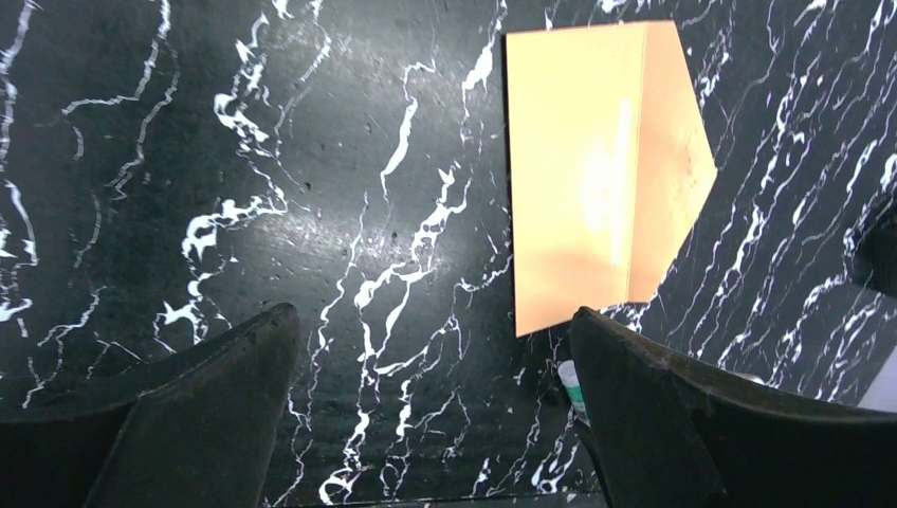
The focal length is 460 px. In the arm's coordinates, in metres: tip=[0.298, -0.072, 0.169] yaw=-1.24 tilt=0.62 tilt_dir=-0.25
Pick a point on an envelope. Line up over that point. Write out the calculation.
Envelope: pixel (611, 158)
Where the gripper would land: (345, 203)
Offset right in the image ≈ 0.196 m
Offset up in the image ≈ 0.018 m
Image right, in the arm's axes = (cos(yaw), sin(yaw)) = (cos(-1.24), sin(-1.24)) = (0.325, -0.946)
Image up, in the arm's axes = (-sin(yaw), cos(yaw)) = (0.946, 0.325)
Move = offset right × image right + offset up × image up = 0.196 × (0.325, -0.946) + 0.018 × (0.946, 0.325) = (0.081, -0.180) m
New position = tip + move = (0.298, -0.072) + (0.081, -0.180) = (0.379, -0.252) m
Distance to move = √(0.081² + (-0.180)²) = 0.197 m
Lined up already (within 0.02 m)? 0.197 ≥ 0.02, so no
